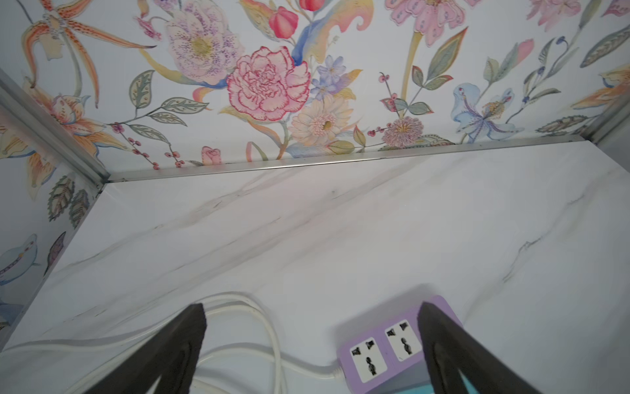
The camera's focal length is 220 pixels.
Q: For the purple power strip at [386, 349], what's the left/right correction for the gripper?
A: 3.5 inches right.
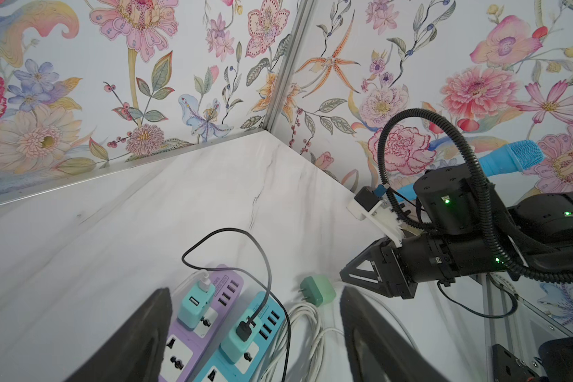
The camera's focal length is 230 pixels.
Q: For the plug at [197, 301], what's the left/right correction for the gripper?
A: 2.8 inches left.
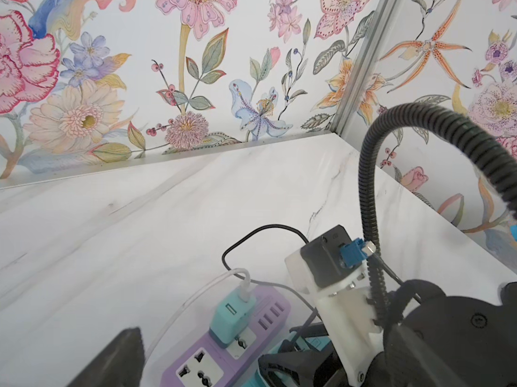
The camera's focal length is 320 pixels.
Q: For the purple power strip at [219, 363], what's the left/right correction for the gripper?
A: 1.8 inches left.
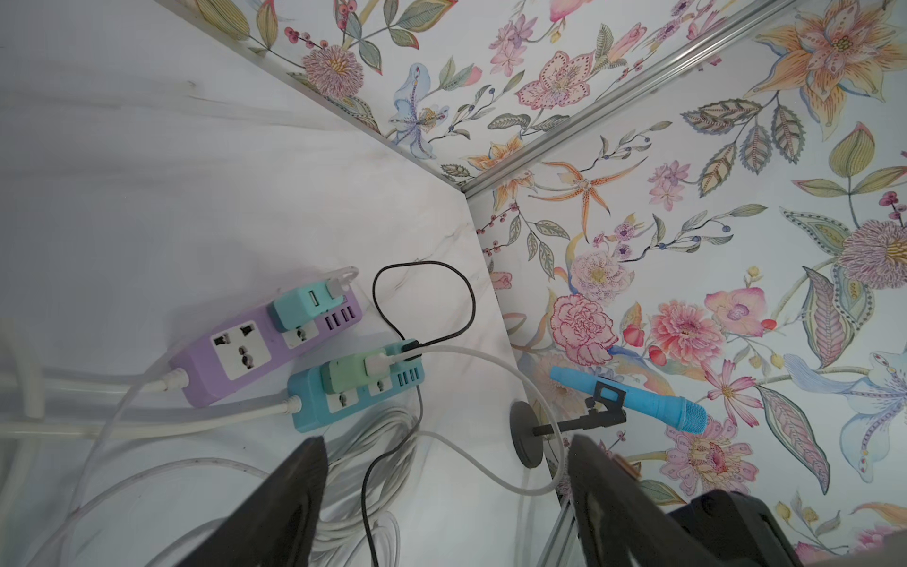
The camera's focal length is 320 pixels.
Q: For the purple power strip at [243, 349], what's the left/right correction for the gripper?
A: 6.1 inches left.
